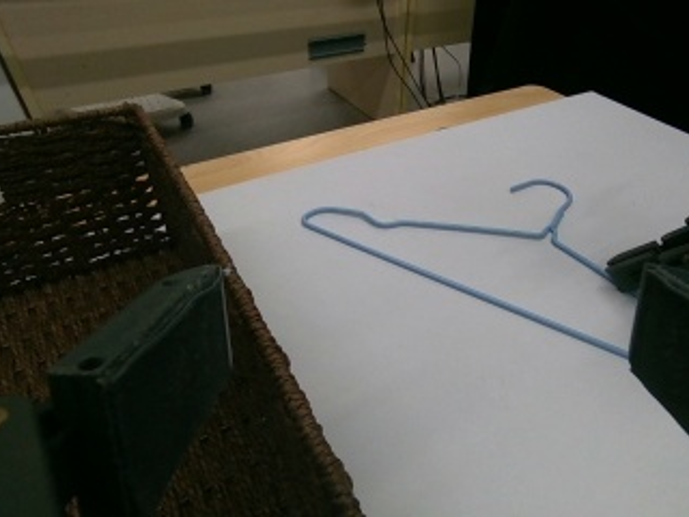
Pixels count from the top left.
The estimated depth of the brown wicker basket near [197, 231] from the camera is 0.23 m.
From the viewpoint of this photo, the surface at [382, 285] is 0.36 m away.
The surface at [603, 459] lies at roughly 0.25 m from the camera.
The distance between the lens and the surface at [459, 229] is 0.41 m.
